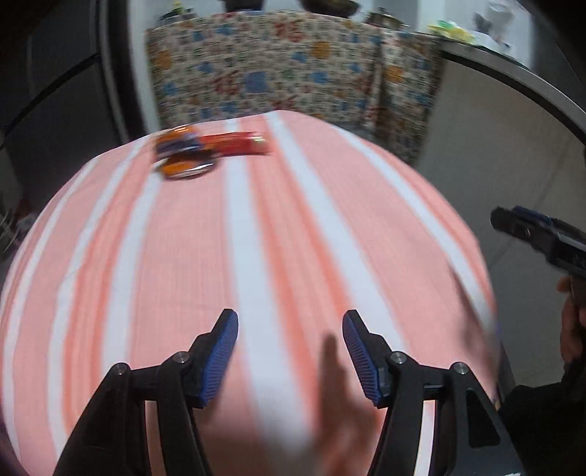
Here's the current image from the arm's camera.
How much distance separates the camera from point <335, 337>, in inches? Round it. 5
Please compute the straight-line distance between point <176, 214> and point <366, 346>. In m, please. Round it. 0.20
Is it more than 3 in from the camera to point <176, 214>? Yep.
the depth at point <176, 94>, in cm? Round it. 64
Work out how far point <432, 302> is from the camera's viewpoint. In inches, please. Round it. 6
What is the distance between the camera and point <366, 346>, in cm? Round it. 8
